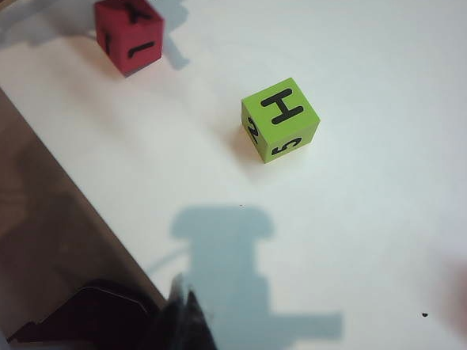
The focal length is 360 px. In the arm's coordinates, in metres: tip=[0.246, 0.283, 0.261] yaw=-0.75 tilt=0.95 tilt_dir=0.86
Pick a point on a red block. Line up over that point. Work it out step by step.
Red block: pixel (128, 34)
Spot straight below the gripper: (222, 308)
Offset right in the picture ≈ -0.093 m
Offset up in the picture ≈ 0.242 m
Picture right, in the arm's axes = (cos(yaw), sin(yaw)) = (cos(-0.75), sin(-0.75)) = (0.732, -0.682)
Picture up, in the arm's axes = (-sin(yaw), cos(yaw)) = (0.682, 0.732)
Move = offset right * picture right + offset up * picture up = -0.093 * (0.732, -0.682) + 0.242 * (0.682, 0.732) = (0.097, 0.241) m
New position = tip + move = (0.246, 0.283) + (0.097, 0.241) = (0.343, 0.524) m
Distance to move = sqrt(0.097^2 + 0.241^2) = 0.260 m
Lined up to begin with (within 0.02 m)? 0.260 >= 0.02, so no
